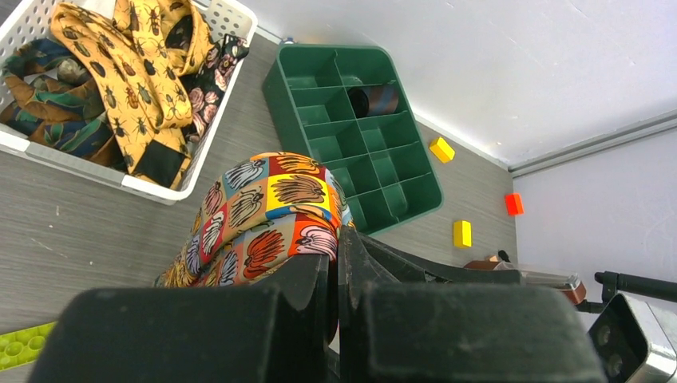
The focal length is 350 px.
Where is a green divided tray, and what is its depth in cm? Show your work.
Position in the image: (306, 111)
Opposite edges: (315, 45), (384, 228)
Size in the image = √((384 − 315)² + (228 − 45)²) = 196 px
Physical size ≈ 31.1 cm
Distance = focal length × physical size ÷ size in the image = 350 × 31.1 ÷ 196 = 55.5 cm
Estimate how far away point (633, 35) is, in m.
0.533
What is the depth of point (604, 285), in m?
0.629
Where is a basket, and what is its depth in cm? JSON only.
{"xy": [231, 17], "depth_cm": 48.3}
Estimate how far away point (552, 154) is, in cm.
84.4
